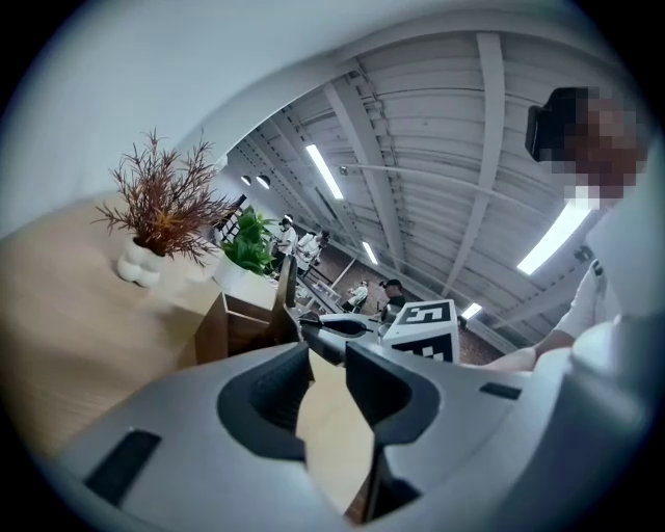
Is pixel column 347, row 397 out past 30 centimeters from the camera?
yes
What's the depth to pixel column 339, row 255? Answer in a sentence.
The depth is 521.1 centimeters.
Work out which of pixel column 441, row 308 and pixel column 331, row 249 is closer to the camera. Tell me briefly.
pixel column 441, row 308
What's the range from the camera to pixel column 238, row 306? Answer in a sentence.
That's 27.3 centimeters.
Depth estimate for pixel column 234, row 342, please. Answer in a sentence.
It's about 24.2 centimeters away.
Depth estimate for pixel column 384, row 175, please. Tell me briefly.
Somewhere near 234.5 centimeters.
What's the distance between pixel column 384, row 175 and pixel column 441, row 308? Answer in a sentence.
I get 282.4 centimeters.
